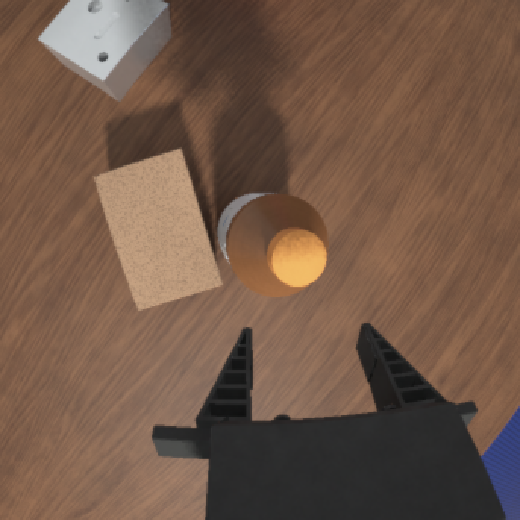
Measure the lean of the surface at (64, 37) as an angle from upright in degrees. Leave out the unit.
90

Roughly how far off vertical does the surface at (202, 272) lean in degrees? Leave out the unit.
90

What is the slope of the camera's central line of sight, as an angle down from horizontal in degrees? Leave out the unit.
74

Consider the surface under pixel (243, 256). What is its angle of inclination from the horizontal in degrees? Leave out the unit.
53

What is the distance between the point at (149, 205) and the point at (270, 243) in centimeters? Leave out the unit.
10

